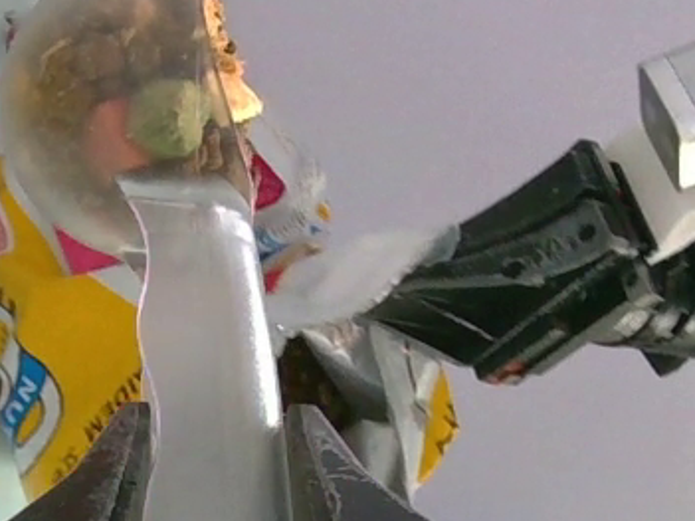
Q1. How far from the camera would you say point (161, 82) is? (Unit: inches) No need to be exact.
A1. Somewhere near 6 inches.

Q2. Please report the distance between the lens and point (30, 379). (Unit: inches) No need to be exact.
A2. Approximately 13 inches.

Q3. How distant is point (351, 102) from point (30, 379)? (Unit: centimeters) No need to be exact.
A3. About 57 centimeters.

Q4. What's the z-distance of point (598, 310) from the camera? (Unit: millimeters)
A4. Close to 379 millimeters.

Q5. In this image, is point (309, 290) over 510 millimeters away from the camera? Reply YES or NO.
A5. NO

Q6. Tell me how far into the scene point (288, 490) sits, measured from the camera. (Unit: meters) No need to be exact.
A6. Looks like 0.13 meters.

